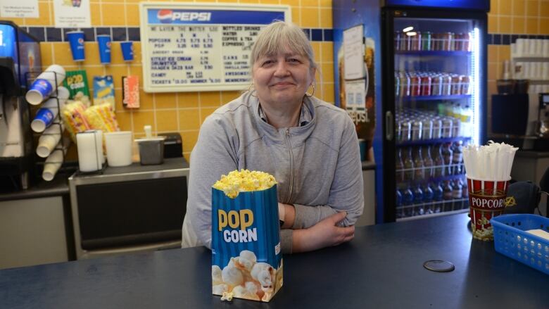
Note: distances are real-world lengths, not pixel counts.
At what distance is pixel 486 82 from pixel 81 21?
2.99 metres

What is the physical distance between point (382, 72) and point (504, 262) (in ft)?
6.55

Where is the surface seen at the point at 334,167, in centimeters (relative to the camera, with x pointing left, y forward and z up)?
(-22, 164, -5)

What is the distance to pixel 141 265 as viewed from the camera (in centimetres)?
134

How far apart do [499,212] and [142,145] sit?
2.12 metres

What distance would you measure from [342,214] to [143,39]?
2.39m

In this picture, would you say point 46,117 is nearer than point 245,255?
No

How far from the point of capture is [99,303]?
1.10m

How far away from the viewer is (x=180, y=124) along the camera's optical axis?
11.6 feet

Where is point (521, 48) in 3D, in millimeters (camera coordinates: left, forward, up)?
(-2298, 4242, 990)

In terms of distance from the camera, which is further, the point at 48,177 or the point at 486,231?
the point at 48,177

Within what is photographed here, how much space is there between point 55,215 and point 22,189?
0.81 feet

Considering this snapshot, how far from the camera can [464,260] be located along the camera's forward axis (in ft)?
4.29

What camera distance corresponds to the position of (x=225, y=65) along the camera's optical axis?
3.57 meters

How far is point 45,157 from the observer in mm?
2795

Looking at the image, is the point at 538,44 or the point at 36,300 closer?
the point at 36,300

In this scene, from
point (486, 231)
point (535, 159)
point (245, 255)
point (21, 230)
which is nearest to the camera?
point (245, 255)

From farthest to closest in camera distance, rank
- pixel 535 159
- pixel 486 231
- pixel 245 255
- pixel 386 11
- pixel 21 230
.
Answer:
pixel 535 159 > pixel 386 11 > pixel 21 230 > pixel 486 231 > pixel 245 255

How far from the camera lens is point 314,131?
1622 millimetres

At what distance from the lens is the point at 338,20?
146 inches

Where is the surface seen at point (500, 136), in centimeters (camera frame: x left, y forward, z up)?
(-199, 402, 16)

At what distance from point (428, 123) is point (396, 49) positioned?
2.10 ft

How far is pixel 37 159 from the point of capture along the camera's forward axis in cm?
307
